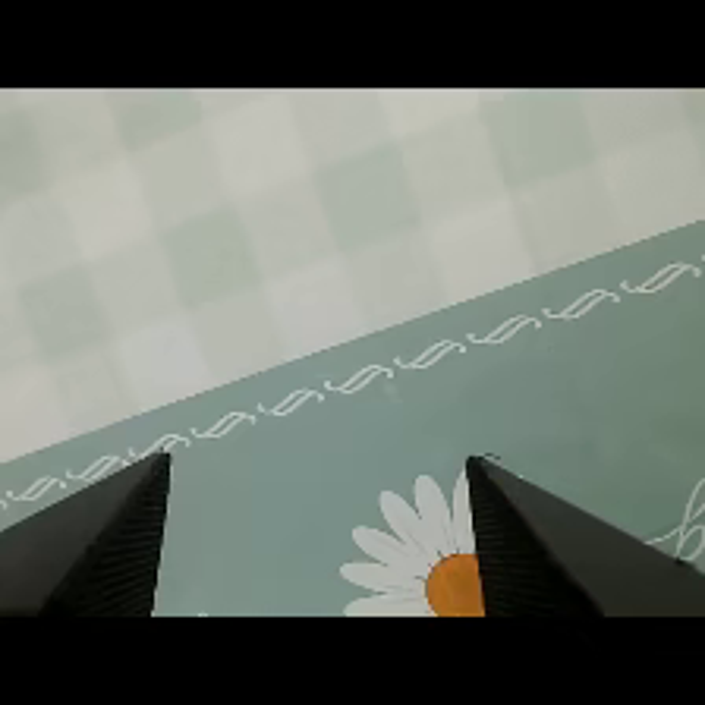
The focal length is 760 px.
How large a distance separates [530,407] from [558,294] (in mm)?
53

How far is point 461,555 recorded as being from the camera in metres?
0.36

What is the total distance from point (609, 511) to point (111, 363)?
0.803ft

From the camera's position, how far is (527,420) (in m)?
0.35

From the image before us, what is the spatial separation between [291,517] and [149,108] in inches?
8.02

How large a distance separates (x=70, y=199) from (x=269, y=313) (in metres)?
0.11

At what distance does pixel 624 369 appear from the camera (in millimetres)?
337

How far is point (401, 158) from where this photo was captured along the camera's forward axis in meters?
0.34

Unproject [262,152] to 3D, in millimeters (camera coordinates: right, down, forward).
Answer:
(-30, -96, 343)

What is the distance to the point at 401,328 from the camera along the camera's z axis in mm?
348

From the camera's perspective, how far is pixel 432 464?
35.5 cm

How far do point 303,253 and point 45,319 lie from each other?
0.430 feet

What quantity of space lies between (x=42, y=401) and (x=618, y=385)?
0.27 metres

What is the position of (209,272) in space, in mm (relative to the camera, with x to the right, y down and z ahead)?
(-56, -43, 355)

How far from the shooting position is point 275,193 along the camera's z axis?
0.34m

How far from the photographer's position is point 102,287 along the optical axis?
1.188 ft

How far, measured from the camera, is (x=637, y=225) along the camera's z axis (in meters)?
0.33

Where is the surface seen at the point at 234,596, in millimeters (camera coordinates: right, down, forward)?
(-47, 116, 378)
